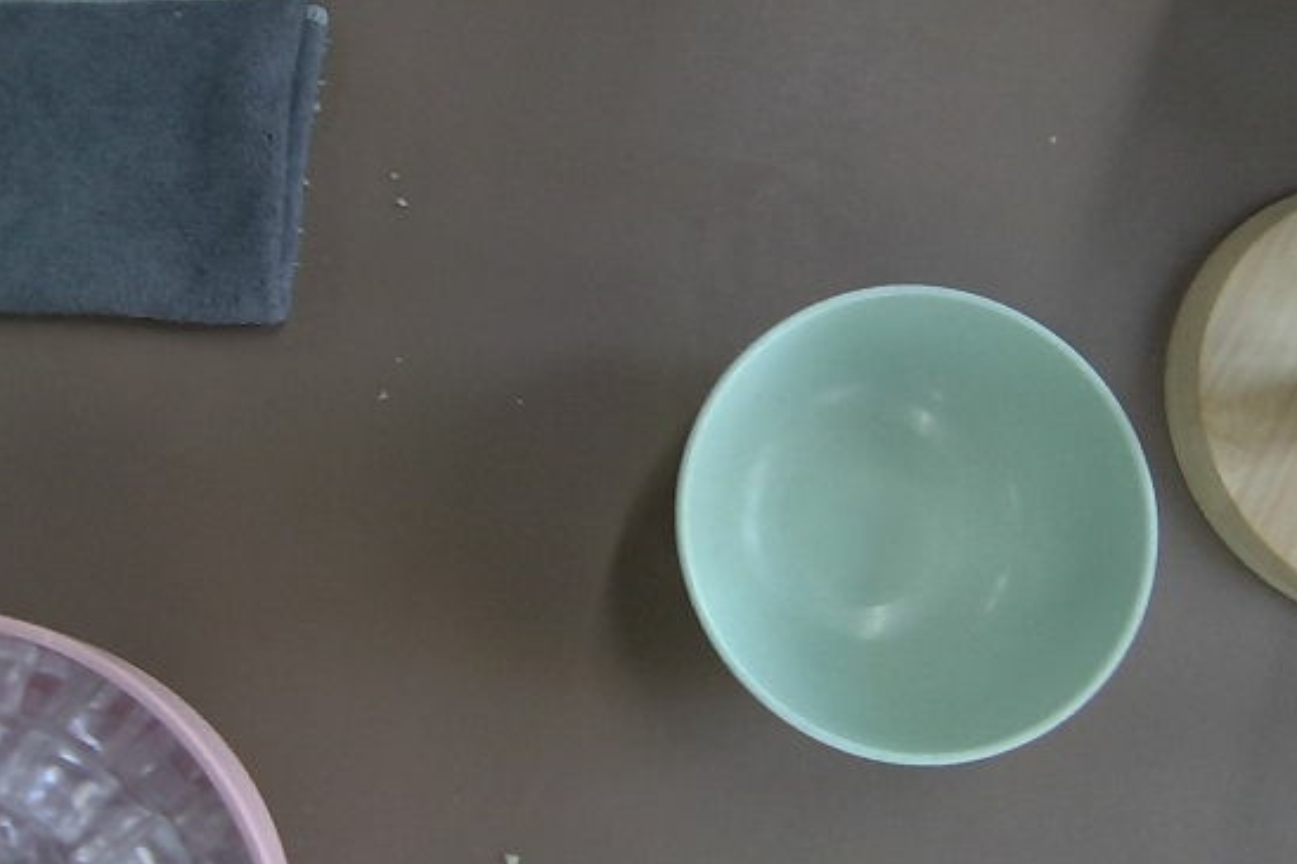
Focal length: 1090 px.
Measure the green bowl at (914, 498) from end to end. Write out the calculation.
True span: about 13.4 cm
Edges: (678, 525), (1156, 525)
Span in pixels = 1156 - 678 = 478 px
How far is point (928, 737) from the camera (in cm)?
30.6
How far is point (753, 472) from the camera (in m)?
0.35
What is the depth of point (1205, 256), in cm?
37.6
